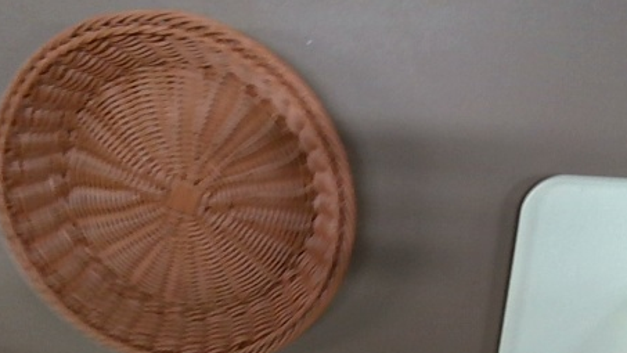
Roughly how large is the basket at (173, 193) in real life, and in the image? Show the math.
True span ≈ 28.9 cm
Edges: (11, 85), (334, 292)
Span in pixels = √((334 − 11)² + (292 − 85)²) = 384 px
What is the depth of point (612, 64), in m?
0.426
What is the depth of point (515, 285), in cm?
49.1
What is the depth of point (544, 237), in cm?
47.5
